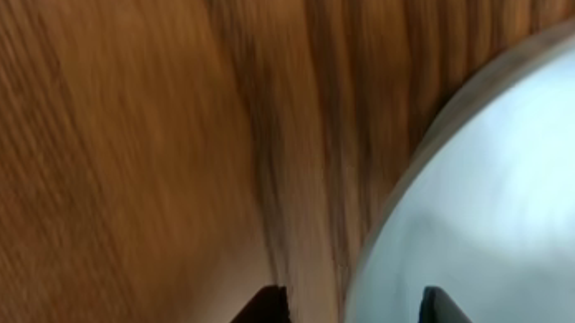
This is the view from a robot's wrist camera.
the depth at point (x=463, y=10)? Answer in centimetres. Digits only. Answer: 10.7
Determine the distance from point (x=194, y=250) to point (x=559, y=265). Answer in centimetres. Digits only. Answer: 9.1
I'd like the distance from the camera to point (x=70, y=181). Answer in centimetres. Digits only. Answer: 14.3
What's the camera's distance to point (x=198, y=239)? Answer in centimetres. Digits only. Answer: 14.3
How far off is point (x=294, y=216) from whoever took this picture? Answer in centimetres. Digits only. Answer: 13.5
Figure out the depth difference between point (x=194, y=250) and the closer point (x=559, y=265)
Answer in centimetres. Digits only. Answer: 2.2
How far does the camera sit from point (x=176, y=282)? Answer in centimetres. Digits only. Answer: 15.0
Point (x=294, y=216) to point (x=70, y=181), how far? Answer in centimetres. Digits only. Answer: 5.7
